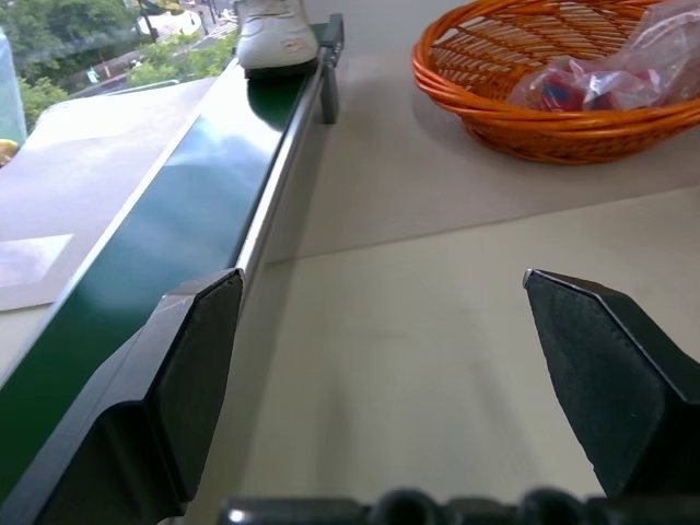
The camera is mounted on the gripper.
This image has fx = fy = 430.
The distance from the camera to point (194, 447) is 3 inches.
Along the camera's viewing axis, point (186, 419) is 3 inches out.
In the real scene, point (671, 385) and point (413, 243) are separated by 9 inches, point to point.
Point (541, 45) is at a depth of 17 inches.
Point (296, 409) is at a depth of 8 inches.
